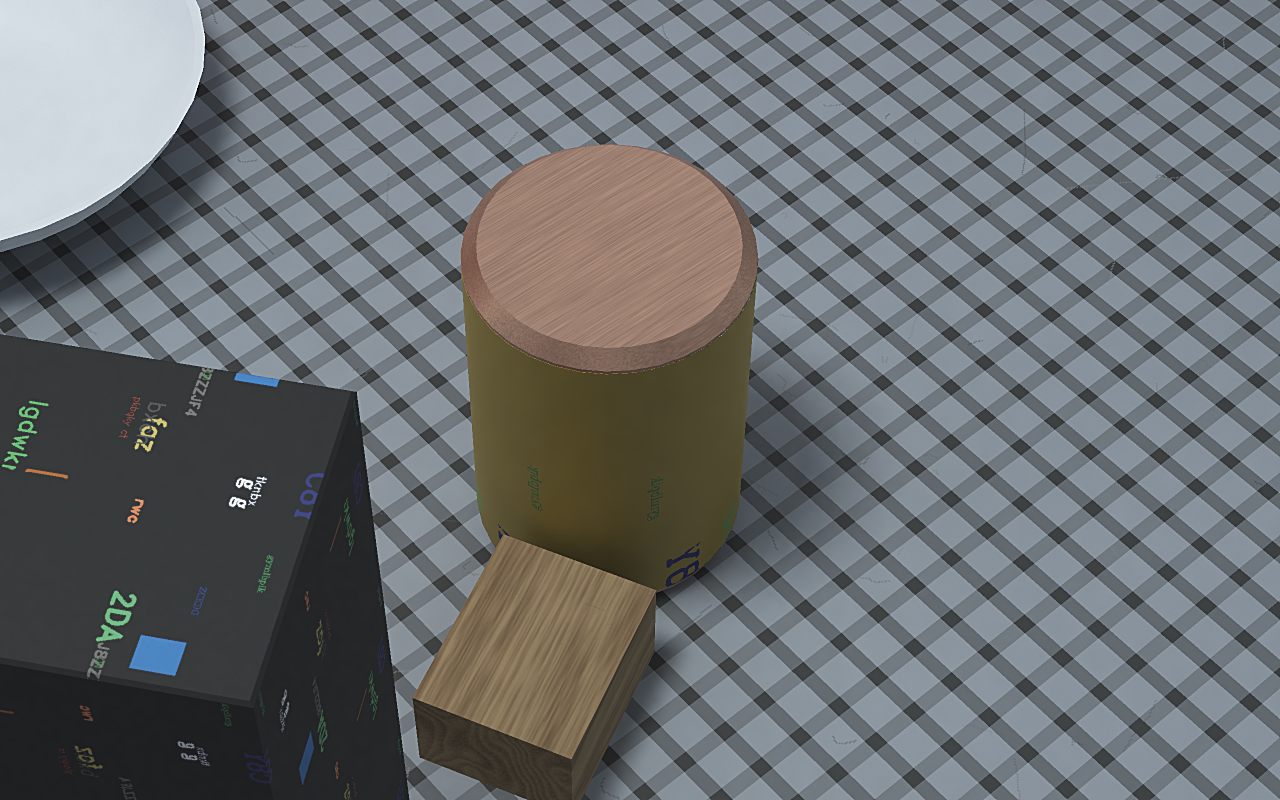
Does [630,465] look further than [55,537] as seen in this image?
Yes

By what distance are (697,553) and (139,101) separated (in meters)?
0.242

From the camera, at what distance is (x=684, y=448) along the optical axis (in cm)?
63.2

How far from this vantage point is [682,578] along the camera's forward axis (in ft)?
2.236

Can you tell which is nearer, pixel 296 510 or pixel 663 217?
pixel 296 510

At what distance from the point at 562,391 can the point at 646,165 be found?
0.066m

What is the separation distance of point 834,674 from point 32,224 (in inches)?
10.32

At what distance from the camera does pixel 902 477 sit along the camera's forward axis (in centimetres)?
71.0

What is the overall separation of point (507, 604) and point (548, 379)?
0.237 feet

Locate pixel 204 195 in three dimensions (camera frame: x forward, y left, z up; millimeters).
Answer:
(771, 135, 63)

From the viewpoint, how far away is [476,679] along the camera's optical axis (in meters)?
0.632

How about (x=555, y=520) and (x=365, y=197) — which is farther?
(x=365, y=197)

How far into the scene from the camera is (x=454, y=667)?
0.634 m

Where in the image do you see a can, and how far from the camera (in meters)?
(610,358), 0.597 meters

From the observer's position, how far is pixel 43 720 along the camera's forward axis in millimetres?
447

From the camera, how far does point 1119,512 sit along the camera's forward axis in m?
0.703

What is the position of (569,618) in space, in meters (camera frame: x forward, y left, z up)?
(0.644, 0.018, -0.056)

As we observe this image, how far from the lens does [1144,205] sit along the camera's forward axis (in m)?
0.773
